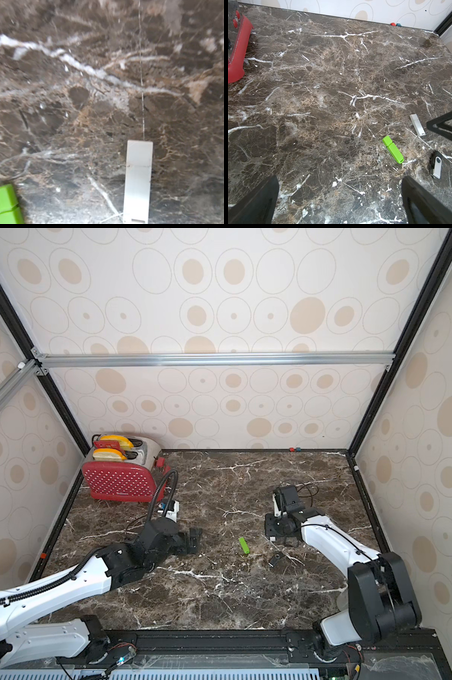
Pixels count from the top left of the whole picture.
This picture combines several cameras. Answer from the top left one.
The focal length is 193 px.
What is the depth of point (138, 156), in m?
0.135
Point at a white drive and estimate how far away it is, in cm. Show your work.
Position in the image: (138, 183)
Endpoints: (124, 183), (150, 184)
Size in the image = √((150 - 124)² + (184 - 183)²) = 26 px
Real size ≈ 1.8 cm
Depth = focal length × real size / size in the image = 193 × 1.8 / 26 = 13.4 cm
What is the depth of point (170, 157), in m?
0.138
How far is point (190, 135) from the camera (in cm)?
13.5
